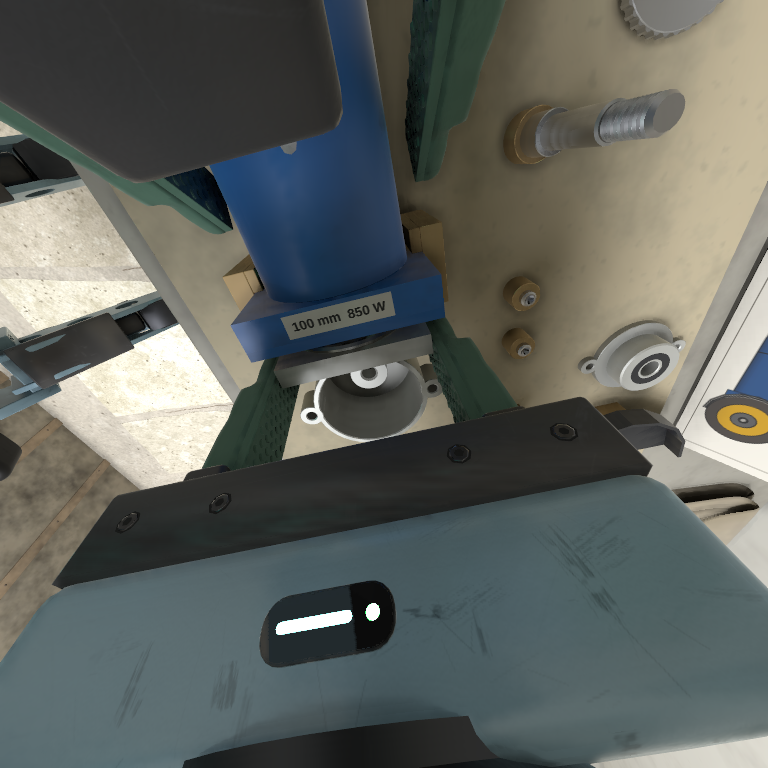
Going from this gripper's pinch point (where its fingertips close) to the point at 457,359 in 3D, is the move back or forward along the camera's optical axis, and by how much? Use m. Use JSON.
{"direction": "back", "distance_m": 0.044}

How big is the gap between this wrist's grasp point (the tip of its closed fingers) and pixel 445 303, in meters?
0.075

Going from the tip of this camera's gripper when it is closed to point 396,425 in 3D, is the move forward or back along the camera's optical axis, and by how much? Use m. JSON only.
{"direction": "forward", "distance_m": 0.022}

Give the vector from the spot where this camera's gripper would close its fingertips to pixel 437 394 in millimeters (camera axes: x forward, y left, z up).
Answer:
(4, -41, -23)

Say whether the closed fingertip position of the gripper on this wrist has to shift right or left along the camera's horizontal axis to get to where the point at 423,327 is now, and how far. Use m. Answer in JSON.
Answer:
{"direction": "right", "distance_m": 0.029}

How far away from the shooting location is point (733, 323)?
0.748 feet

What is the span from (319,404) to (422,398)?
0.053 meters

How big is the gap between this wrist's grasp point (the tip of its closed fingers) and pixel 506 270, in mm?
108

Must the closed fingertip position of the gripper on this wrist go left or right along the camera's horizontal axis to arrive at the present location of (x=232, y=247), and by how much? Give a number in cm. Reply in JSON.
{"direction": "left", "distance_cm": 7.0}

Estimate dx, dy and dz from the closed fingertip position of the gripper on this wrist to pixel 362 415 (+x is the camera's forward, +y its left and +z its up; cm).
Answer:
(3.4, 0.0, -3.7)

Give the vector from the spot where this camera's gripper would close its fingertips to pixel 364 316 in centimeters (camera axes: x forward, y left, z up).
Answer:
(-4.3, -0.6, 0.7)

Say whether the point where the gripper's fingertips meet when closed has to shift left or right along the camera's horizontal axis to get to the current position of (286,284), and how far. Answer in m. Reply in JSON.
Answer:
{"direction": "left", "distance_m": 0.022}

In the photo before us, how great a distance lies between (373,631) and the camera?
39mm

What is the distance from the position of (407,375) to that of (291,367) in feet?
0.284

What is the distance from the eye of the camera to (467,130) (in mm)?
143

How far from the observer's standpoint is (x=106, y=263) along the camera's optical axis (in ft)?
3.052

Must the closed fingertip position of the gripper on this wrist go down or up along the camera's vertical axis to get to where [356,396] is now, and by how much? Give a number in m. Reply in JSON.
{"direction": "down", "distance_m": 0.026}

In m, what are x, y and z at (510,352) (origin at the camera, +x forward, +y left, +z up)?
(0.203, -0.086, 0.021)

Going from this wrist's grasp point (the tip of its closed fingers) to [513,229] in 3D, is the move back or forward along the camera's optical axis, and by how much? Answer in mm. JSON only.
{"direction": "forward", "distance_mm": 20}

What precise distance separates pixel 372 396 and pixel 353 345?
0.084 meters
